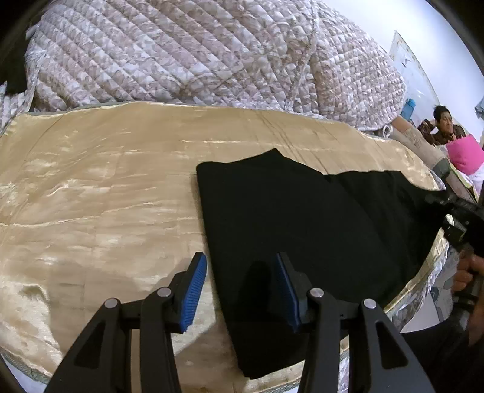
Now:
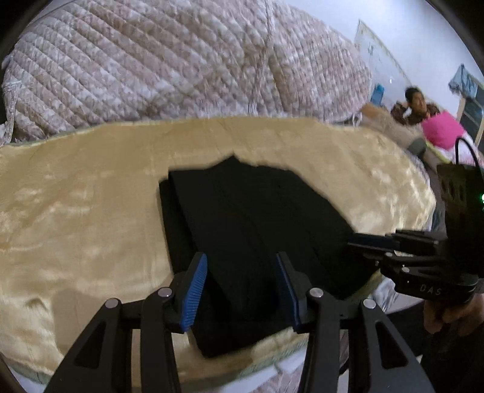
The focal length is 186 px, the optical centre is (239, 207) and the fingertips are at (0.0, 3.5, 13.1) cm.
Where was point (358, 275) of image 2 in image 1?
[383, 295]
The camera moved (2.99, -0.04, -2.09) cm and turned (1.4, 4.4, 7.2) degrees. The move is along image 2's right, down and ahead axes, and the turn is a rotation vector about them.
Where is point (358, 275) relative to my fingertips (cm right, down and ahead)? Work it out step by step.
Match in image 1: (383, 295)
Lens distortion: too large to triangulate
Depth ≈ 16.2 cm
Right of the camera ≈ 12.9 cm
Down from the camera ≈ 7.4 cm
From the fingertips = (right, down, depth) − fingertips = (12.9, 7.4, 16.2) − (0.0, 3.5, 13.1) = (12.9, 3.9, 3.1) cm
Would closing now pinch that exact spot? no
